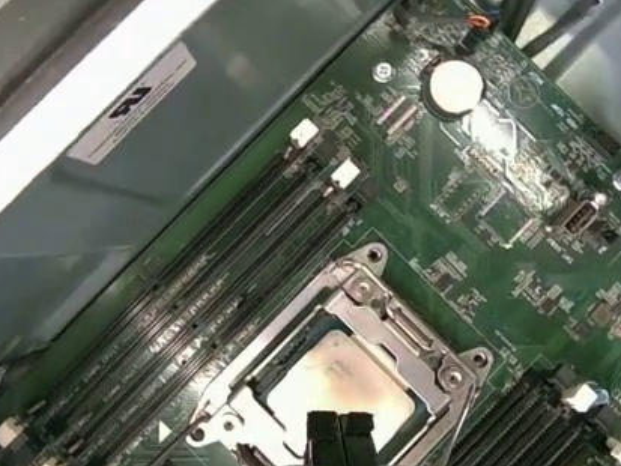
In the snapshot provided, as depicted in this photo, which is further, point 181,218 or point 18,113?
point 181,218

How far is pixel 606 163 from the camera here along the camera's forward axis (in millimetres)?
228

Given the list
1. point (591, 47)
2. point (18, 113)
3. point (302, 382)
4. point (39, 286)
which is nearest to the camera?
point (18, 113)

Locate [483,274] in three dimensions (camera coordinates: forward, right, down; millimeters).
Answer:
(227, 65, 16)

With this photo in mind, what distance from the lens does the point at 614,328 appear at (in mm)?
227

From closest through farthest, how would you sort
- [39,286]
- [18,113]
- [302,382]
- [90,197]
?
1. [18,113]
2. [90,197]
3. [39,286]
4. [302,382]

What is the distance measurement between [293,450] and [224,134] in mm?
115

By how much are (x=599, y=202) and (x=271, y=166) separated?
12.0cm

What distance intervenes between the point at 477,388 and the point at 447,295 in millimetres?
36

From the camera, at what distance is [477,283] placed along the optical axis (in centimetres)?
22.7

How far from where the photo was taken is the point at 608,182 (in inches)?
8.99

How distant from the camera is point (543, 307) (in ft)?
0.744

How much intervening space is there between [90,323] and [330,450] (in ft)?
0.408

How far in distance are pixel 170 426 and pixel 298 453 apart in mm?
49

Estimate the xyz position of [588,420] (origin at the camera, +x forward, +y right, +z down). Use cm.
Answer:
(21.3, 9.8, 6.6)

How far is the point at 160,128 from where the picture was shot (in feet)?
0.452

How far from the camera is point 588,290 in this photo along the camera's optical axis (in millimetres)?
228

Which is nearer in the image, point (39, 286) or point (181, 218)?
point (39, 286)

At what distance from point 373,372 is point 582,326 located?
0.269ft

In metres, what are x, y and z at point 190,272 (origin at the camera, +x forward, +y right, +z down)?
(0.223, -0.045, 0.015)

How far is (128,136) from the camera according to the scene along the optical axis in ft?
0.411

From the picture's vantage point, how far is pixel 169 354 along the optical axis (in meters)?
0.223

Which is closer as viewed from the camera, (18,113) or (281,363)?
(18,113)
